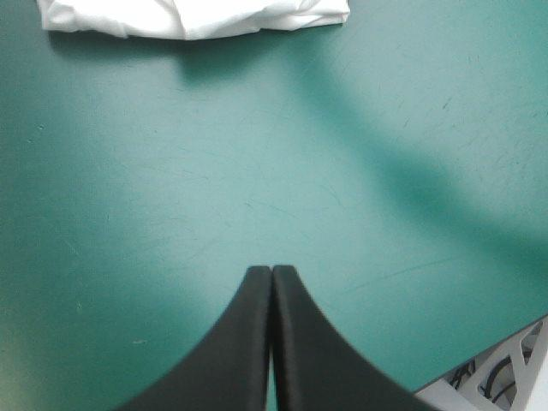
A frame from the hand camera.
> In this picture, how far from the camera is the point at <155, 282> in centimetres? Answer in a sentence.
The image puts the point at <155, 282> at a depth of 33.4 cm.
> Which is farther from the spot the photo was taken from, the point at <304, 221> or the point at <107, 390>? Answer in a sentence.
Ranking the point at <304, 221> and the point at <107, 390> by depth, the farther comes out as the point at <304, 221>.
> In this picture, how far from the camera is the point at <118, 59> in centimetres? Answer in a sentence.
The estimated depth of the point at <118, 59> from the camera is 37.2 cm.
> Could you figure out which of the point at <493, 187> and the point at <106, 296> is farther away? Answer in a sentence.
Of the pair the point at <493, 187> and the point at <106, 296>, the one farther out is the point at <493, 187>.
